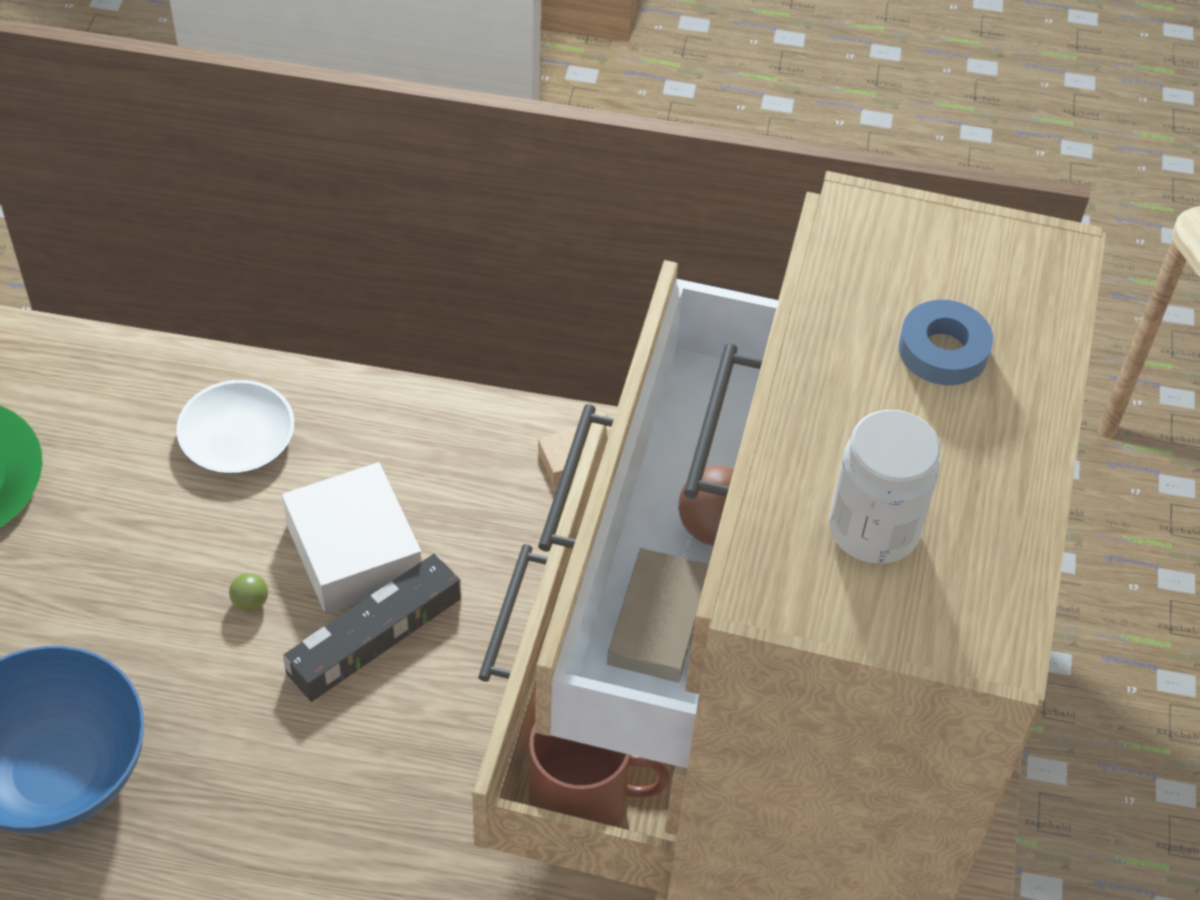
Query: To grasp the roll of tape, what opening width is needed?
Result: About 0.07 m across.
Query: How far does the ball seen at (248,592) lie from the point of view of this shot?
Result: About 1.98 m from the camera.
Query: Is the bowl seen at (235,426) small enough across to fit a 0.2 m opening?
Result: Yes
